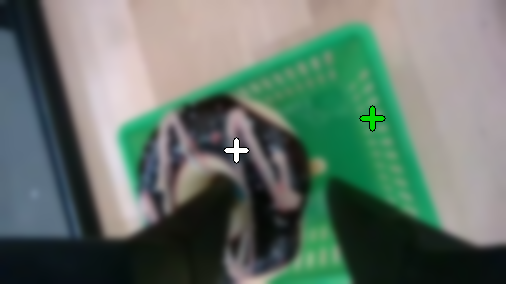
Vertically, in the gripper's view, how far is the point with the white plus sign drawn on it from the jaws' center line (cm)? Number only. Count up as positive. 2.2
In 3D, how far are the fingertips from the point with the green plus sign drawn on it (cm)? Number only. 6.9
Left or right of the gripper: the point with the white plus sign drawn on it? left
